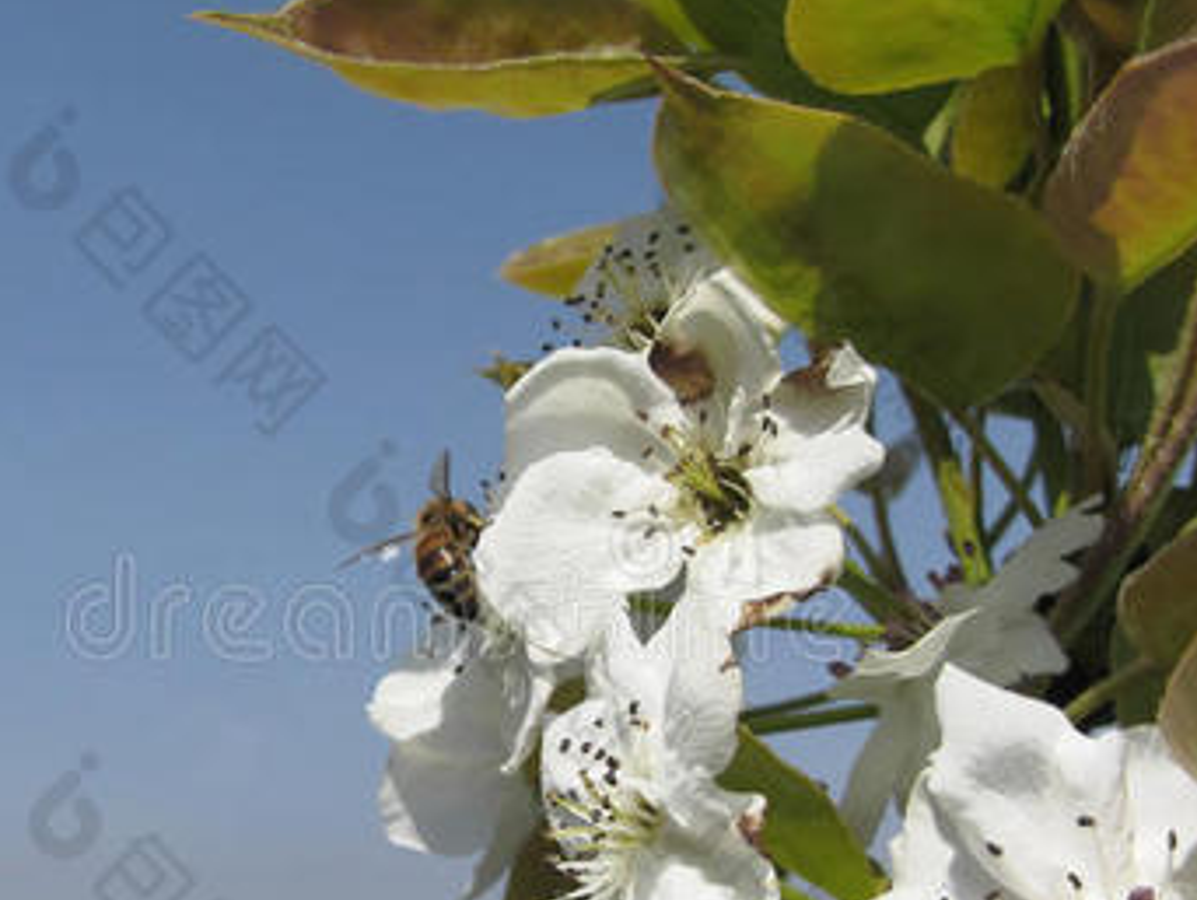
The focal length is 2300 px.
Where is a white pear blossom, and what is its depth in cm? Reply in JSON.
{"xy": [635, 856], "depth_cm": 14.3}
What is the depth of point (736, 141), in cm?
13.3
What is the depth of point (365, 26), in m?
0.162
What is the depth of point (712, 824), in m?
0.133
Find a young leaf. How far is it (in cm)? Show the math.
Location: (470, 36)
Opposite edges: (201, 19), (673, 47)
Span in pixels = √((673 - 201)² + (47 - 19)²) = 473 px
Actual span ≈ 3.4 cm
Depth = focal length · actual span / span in pixels = 2300 · 3.4 / 473 = 16.5 cm
